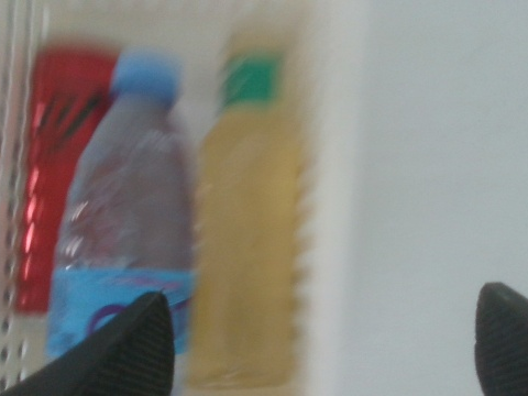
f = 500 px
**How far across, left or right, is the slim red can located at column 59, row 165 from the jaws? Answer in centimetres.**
14.5 cm left.

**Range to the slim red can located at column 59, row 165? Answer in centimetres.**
28.5 cm.

